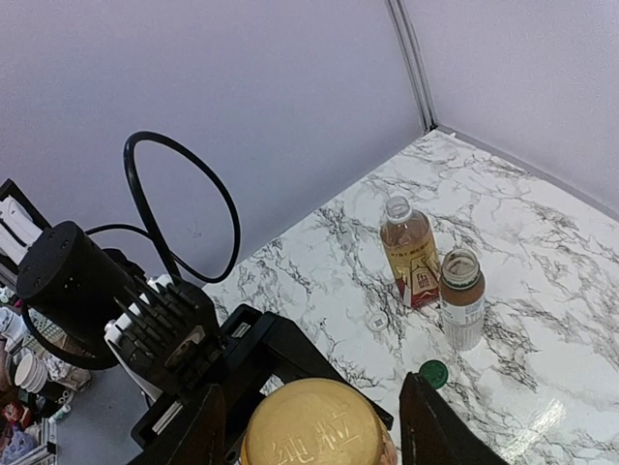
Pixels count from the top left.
Along the viewing direction, how far away is the point at (565,330)?
33.5 cm
Find the distance between the point at (234,95) and the camera.
59.1 cm
Answer this for the image: the point at (558,60) closer to the camera than the point at (282,15)? Answer yes or no.
Yes
how far away is the point at (467,210) from the camera in this shot
54.8 cm
